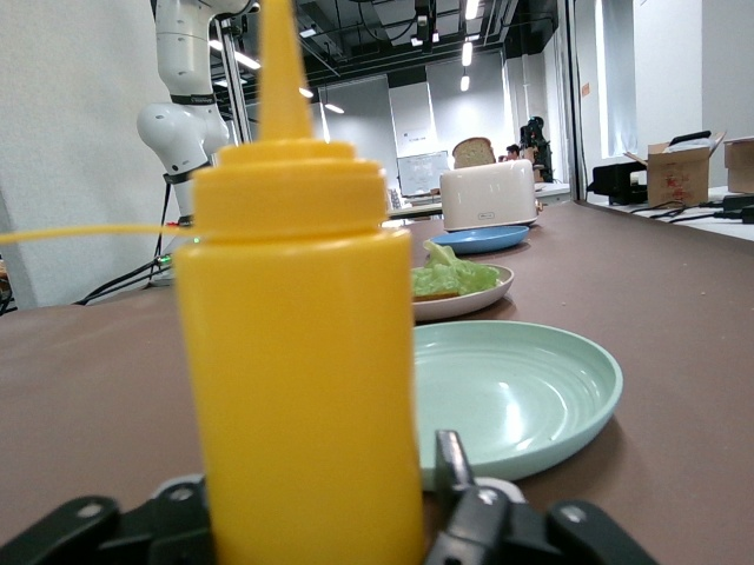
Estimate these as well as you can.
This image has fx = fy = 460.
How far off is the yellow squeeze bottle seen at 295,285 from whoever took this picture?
Close to 3.0 inches.
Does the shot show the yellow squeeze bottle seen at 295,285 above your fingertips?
Yes.
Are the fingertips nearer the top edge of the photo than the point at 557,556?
Yes.
